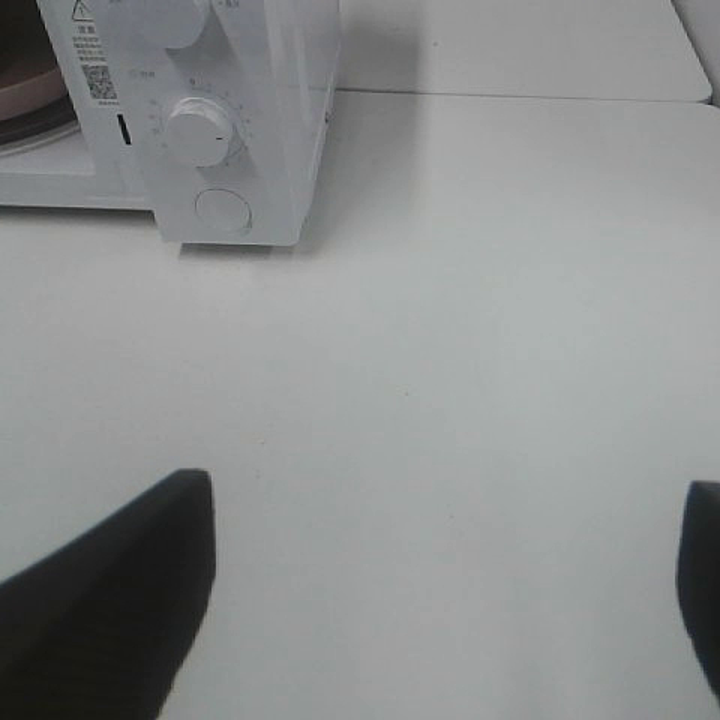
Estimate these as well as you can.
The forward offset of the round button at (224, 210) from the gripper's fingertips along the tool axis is 39.1 cm.
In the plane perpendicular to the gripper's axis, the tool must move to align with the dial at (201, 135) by 14.0 cm left and 2.3 cm up.
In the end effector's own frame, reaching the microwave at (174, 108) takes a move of 15.6 cm left, 3.7 cm up and 35.7 cm forward.
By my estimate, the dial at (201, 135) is 43.7 cm from the camera.
